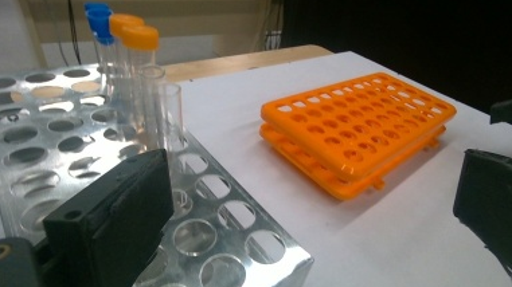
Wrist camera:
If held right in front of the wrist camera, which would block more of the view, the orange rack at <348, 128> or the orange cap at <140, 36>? the orange rack
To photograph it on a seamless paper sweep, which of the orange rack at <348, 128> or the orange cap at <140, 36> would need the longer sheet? the orange rack
